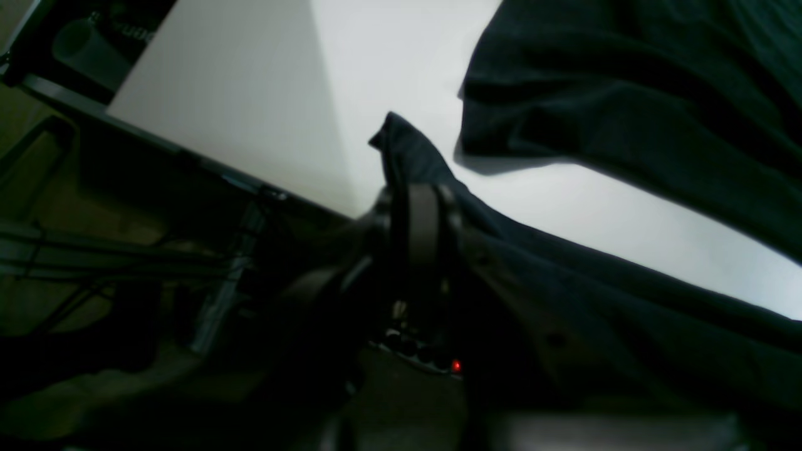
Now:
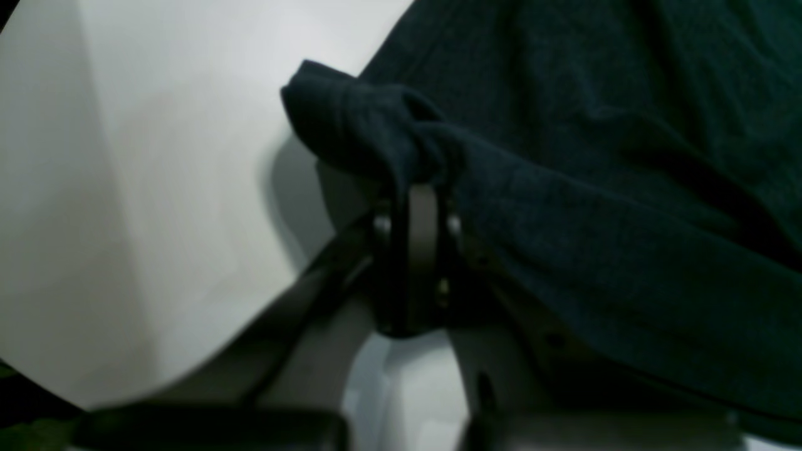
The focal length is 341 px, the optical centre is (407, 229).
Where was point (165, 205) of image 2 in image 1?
[351, 64]
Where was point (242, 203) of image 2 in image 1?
[403, 64]
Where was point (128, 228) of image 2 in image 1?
[326, 78]
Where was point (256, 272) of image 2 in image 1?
[412, 108]
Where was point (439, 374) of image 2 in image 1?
[541, 182]
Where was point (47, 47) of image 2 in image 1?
out of view
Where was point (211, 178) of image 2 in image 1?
[382, 48]
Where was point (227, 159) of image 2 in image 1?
[393, 36]
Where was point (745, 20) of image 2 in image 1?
out of view
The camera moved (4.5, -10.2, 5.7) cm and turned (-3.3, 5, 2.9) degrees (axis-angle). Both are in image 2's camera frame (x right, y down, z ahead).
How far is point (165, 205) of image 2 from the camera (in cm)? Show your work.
Match in image 1: (351, 64)
Lens distortion: small
Without the rotation = (351, 64) rotated by (3.3, -5, -2.9) degrees = (308, 39)
Disparity in y = 39 - 205 = -166 px
Pixels from centre = 39 - 229 = -190 px
Depth = (focal length * move down - pixels from centre * move ahead) / disparity = (341 * (-10.2) - (-190) * 5.7) / (-166) = (-3478.2 - (-1083)) / (-166) = -2395.2 / (-166) = 14.4 cm
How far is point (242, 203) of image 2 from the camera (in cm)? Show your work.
Match in image 1: (403, 64)
Lens distortion: small
Without the rotation = (403, 64) rotated by (3.3, -5, -2.9) degrees = (363, 39)
Disparity in y = 39 - 203 = -164 px
Pixels from centre = 39 - 229 = -190 px
Depth = (focal length * move down - pixels from centre * move ahead) / disparity = (341 * (-10.2) - (-190) * 5.7) / (-164) = (-3478.2 - (-1083)) / (-164) = -2395.2 / (-164) = 14.6 cm
